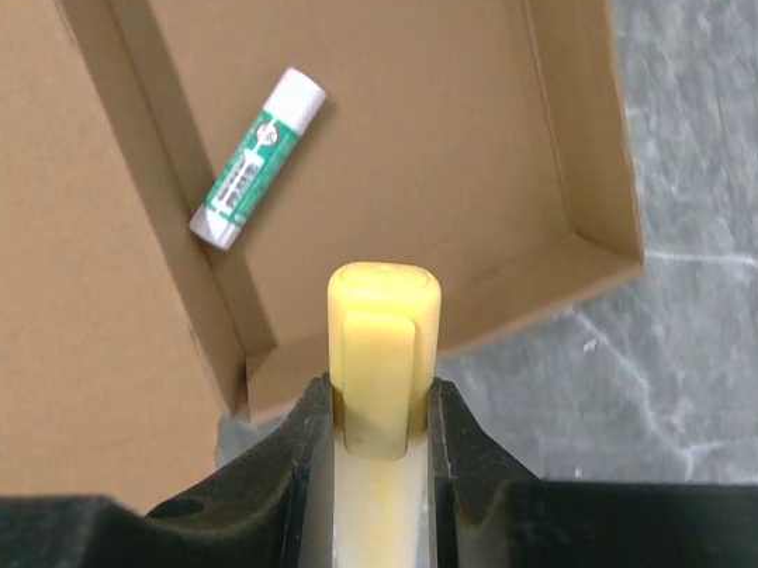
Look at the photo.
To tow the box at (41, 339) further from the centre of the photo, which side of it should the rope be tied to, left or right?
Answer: left
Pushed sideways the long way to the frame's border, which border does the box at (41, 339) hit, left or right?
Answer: right
